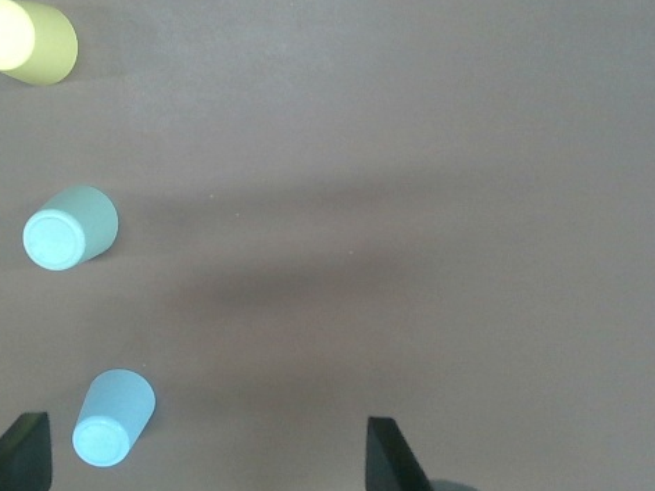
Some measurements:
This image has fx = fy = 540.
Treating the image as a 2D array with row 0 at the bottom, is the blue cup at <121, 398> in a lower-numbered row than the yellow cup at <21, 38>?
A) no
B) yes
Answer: B)
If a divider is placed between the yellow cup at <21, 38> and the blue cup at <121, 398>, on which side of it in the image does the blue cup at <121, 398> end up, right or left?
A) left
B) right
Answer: B)
